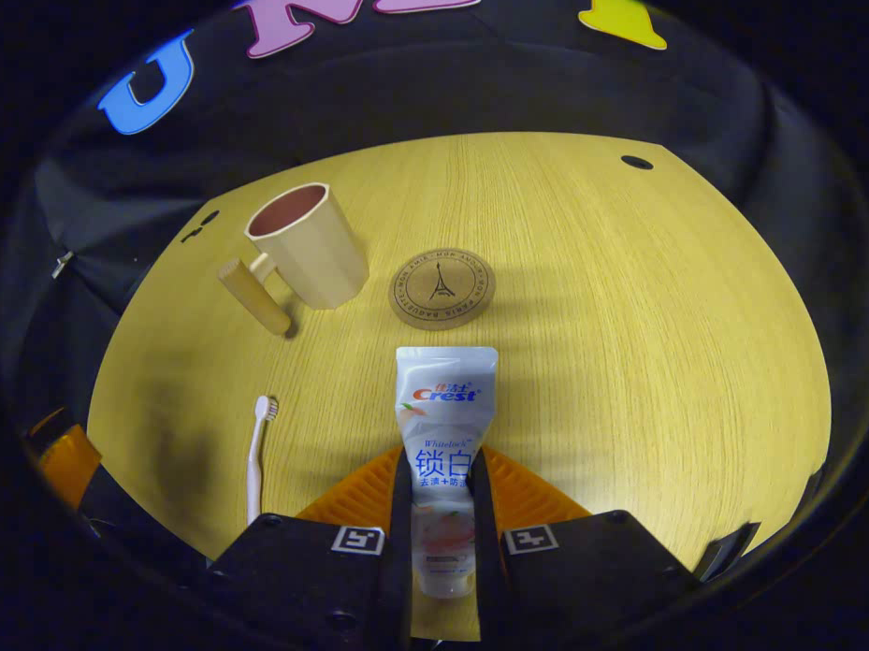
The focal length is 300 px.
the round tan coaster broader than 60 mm yes
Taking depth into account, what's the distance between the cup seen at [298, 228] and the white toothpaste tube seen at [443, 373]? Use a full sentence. A string stretched from the cup seen at [298, 228] to the white toothpaste tube seen at [443, 373] would measure 158 mm.
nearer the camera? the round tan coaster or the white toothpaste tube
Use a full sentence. Checking the round tan coaster against the white toothpaste tube, the one with less depth is the white toothpaste tube.
